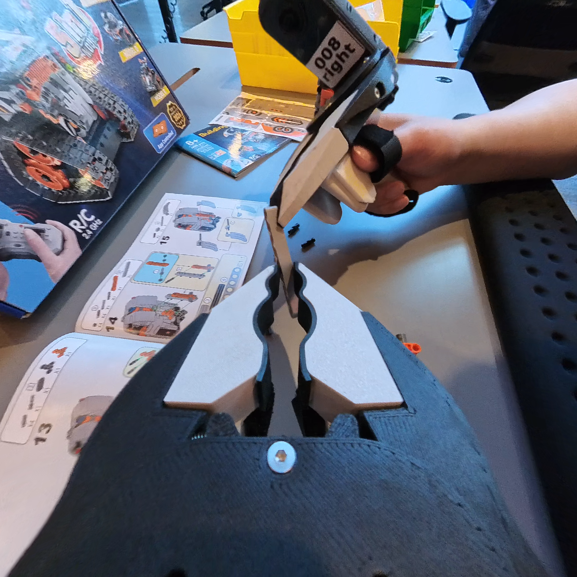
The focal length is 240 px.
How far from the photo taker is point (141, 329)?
0.635 ft

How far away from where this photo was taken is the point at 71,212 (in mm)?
209

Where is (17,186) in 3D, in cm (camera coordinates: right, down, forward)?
(-20.1, -7.5, 18.0)

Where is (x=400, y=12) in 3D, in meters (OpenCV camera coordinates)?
(0.219, -0.537, 0.472)

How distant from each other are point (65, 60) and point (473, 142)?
0.380m

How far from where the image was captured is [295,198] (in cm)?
14.3

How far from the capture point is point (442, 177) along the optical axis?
0.248 m

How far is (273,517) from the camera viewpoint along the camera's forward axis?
0.042 meters

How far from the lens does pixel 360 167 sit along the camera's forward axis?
6.54 inches

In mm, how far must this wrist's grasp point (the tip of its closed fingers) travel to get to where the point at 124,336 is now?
146

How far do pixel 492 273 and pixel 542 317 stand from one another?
0.054 m

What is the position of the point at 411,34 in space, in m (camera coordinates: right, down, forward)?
(0.305, -0.631, 0.601)

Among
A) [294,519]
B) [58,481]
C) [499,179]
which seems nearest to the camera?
[294,519]

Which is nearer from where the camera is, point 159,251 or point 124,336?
point 124,336

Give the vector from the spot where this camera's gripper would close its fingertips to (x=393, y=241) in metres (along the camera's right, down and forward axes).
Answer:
(0.114, -0.036, 0.108)

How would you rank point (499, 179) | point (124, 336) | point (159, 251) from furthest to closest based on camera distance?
point (499, 179) → point (159, 251) → point (124, 336)

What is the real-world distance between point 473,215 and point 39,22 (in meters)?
0.443

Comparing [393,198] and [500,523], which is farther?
[393,198]

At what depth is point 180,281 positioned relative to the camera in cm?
21.9

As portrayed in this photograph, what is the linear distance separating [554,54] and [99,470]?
142.0 centimetres

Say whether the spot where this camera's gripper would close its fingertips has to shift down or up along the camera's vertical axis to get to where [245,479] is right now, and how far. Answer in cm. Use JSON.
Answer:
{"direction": "down", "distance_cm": 5.1}

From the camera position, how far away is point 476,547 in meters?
0.039

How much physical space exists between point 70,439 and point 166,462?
0.159m

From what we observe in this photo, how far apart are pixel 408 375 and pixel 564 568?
0.178 m

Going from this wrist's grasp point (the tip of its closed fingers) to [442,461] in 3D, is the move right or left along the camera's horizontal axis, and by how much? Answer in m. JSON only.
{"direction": "right", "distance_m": 0.034}

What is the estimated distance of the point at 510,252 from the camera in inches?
8.93

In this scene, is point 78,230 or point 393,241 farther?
point 393,241
